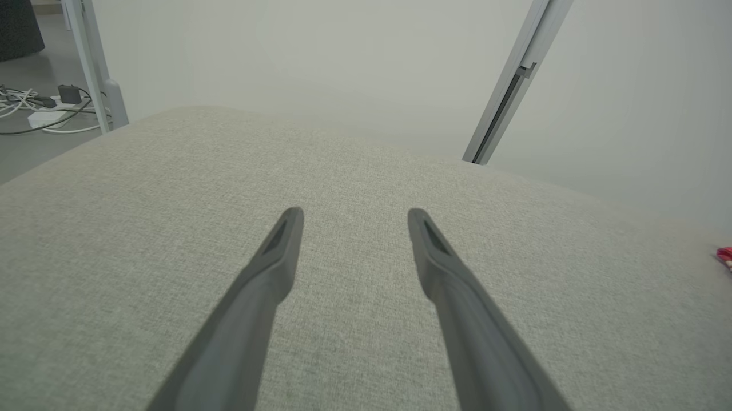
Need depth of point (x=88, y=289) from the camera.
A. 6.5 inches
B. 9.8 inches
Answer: A. 6.5 inches
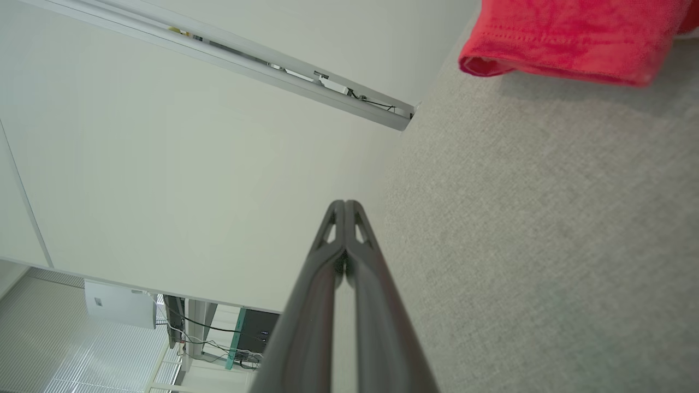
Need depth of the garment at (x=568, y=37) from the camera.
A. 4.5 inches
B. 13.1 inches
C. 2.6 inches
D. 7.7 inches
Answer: A. 4.5 inches
